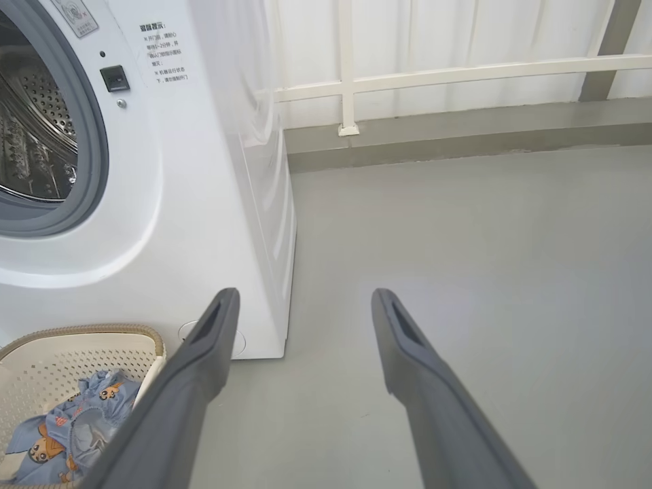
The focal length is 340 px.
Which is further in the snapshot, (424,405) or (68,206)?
(68,206)

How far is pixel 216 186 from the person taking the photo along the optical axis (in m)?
0.348

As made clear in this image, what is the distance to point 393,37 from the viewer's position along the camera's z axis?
3.396 ft

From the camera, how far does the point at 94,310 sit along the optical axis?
1.551ft

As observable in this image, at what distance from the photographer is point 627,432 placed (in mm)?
454

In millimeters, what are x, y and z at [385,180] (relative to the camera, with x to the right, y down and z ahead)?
(177, -192, 1045)

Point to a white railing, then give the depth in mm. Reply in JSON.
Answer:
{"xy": [471, 73], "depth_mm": 1058}

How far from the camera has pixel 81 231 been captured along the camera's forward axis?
40.5cm

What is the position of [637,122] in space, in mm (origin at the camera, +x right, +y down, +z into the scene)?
(916, -360, 1048)

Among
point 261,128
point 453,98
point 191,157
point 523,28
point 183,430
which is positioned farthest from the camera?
point 453,98

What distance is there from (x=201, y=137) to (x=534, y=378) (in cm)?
55.8

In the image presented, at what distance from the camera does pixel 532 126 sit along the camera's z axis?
1081 millimetres

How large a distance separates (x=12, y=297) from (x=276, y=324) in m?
0.393

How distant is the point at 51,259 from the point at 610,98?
1.653 metres

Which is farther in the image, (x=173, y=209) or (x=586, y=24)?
(x=586, y=24)

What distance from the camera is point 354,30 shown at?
1022 mm

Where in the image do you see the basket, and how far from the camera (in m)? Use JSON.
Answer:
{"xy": [30, 360], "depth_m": 0.484}

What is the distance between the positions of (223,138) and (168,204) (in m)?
0.103

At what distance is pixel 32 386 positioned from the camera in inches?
19.20
